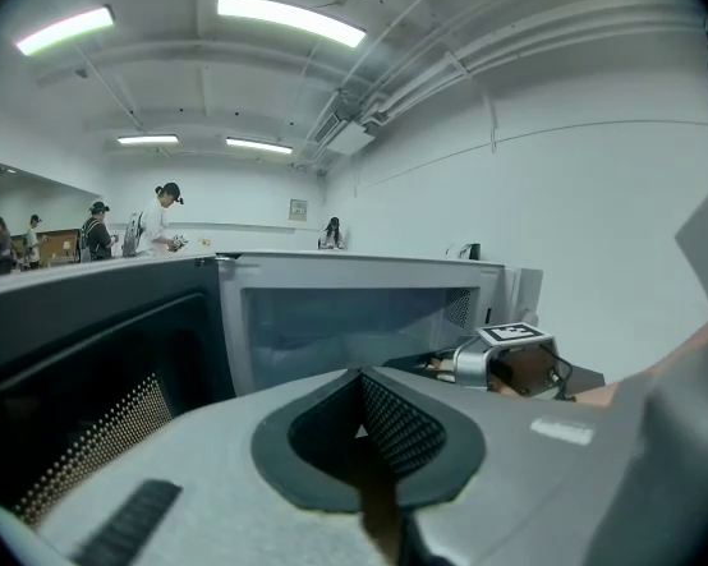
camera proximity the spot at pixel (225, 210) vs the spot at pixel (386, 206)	the spot at pixel (386, 206)
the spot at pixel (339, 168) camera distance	4.1 m
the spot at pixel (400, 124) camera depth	2.4 m
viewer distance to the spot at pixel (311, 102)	2.4 m
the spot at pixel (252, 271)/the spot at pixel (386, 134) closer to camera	the spot at pixel (252, 271)
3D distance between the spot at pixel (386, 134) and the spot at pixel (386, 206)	1.3 m
